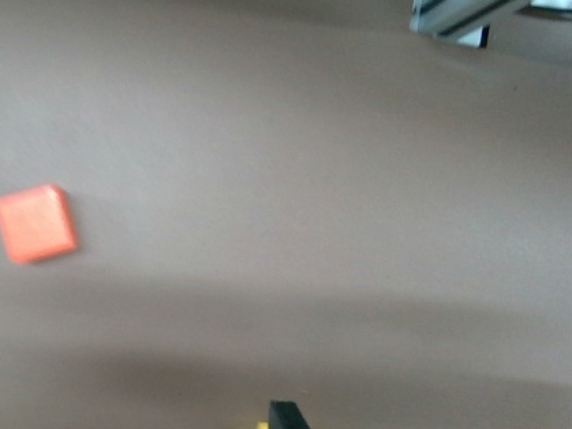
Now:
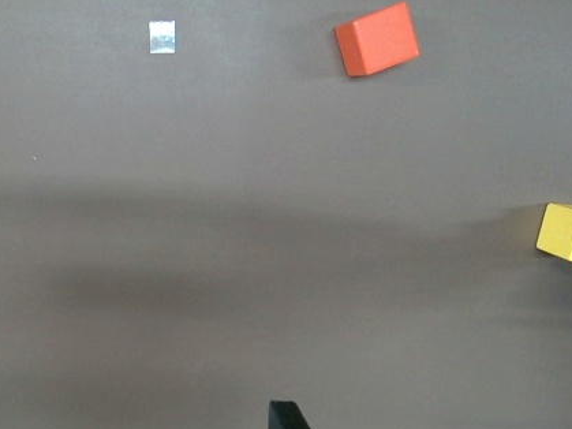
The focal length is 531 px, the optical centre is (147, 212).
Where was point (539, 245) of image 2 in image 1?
out of view
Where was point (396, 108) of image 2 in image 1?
[80, 297]
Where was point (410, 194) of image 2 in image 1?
[97, 398]
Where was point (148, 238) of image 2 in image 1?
out of view
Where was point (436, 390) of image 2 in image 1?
out of view
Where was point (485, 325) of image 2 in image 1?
out of view
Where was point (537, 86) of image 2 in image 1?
[238, 285]
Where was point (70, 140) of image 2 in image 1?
out of view
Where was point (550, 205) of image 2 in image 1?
[261, 423]
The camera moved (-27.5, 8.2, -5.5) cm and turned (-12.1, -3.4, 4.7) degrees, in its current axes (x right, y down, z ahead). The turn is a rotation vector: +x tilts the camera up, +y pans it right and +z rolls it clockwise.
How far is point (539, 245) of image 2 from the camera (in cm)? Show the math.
In image 1: out of view, so can't triangulate
Depth ≈ 54.7 cm
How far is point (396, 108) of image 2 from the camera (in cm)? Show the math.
In image 1: (80, 297)
Lens distortion: small
With the camera's turn undone = (80, 297) rotated by (12.1, 3.4, -4.7) degrees = (115, 188)
Parallax in x = 115 − 396 = -281 px
Pixels from centre = 115 − 147 = -32 px
Depth = (focal length × move right − pixels from centre × move ahead) ÷ parallax = (531 × (-27.5) − (-32) × (-5.5)) ÷ (-281) = (-14602.5 − 176) ÷ (-281) = -14778.5 ÷ (-281) = 52.6 cm
